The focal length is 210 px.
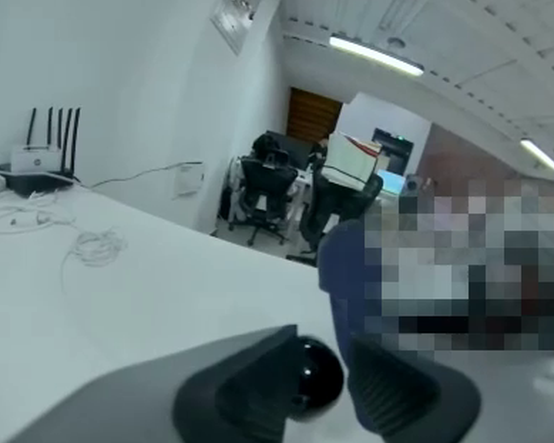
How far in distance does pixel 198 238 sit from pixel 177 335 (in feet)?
0.913

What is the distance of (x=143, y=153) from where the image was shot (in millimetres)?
905

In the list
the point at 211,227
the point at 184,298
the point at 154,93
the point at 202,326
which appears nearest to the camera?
the point at 202,326

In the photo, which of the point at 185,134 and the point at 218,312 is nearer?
the point at 218,312

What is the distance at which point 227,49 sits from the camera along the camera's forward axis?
114.4 cm

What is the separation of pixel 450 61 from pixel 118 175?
11.715 feet

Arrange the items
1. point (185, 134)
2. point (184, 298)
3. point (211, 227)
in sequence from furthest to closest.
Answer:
1. point (211, 227)
2. point (185, 134)
3. point (184, 298)

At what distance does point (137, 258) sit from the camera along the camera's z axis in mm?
362

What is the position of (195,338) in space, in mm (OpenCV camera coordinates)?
(-106, 146, 250)

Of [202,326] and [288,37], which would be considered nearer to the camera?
[202,326]

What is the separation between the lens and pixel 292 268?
0.475 meters

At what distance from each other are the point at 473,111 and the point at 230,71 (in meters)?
3.760

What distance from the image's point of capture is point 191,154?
1.291 metres

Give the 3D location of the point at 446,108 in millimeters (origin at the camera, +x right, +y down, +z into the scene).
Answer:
(2837, -1980, 2720)

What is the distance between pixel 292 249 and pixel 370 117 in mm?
3585

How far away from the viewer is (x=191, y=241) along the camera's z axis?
0.477 meters

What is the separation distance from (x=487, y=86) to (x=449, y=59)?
2.428 ft

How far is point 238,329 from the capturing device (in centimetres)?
28.1

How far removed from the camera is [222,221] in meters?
2.568

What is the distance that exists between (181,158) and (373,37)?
291.8 cm

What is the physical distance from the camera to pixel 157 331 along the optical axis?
0.242 meters

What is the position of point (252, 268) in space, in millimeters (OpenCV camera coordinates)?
(-51, 96, 439)

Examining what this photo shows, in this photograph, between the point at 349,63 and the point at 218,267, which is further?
the point at 349,63
